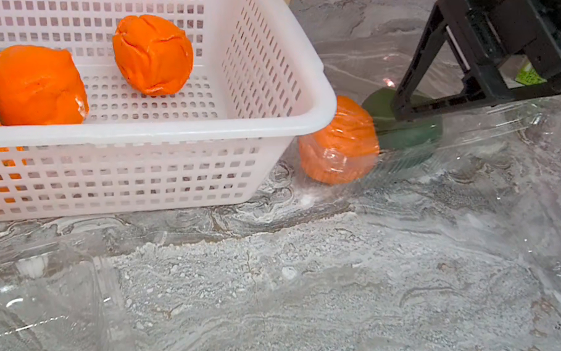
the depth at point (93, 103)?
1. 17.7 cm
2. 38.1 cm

2

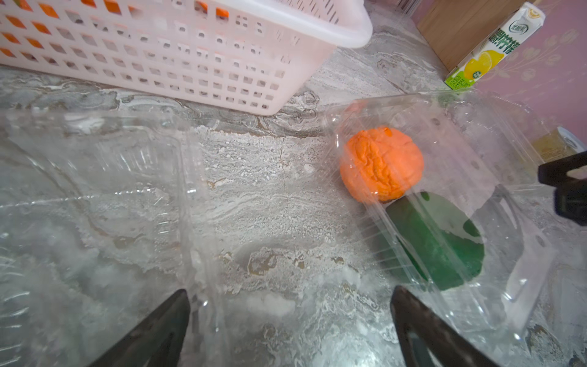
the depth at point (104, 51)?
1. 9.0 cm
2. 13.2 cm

2

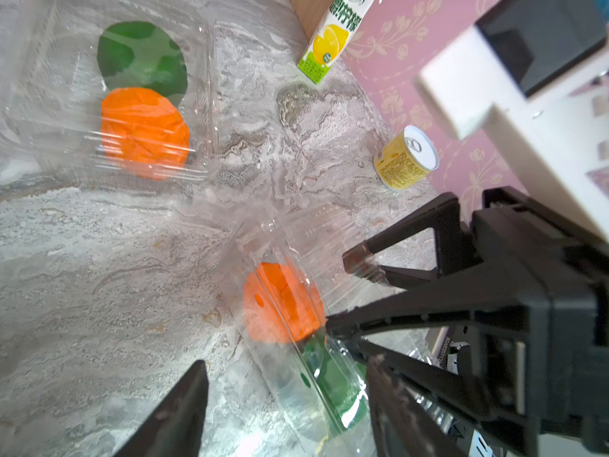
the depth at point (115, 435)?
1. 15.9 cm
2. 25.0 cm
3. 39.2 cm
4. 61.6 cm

1

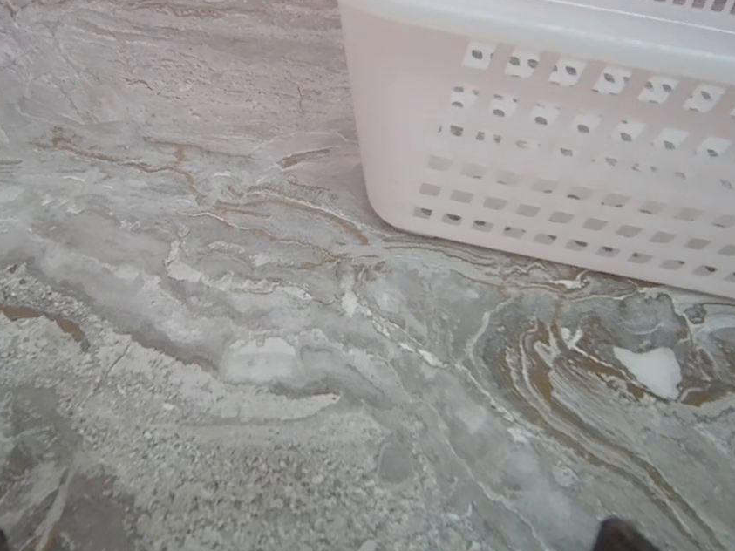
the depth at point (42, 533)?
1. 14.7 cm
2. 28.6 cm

1

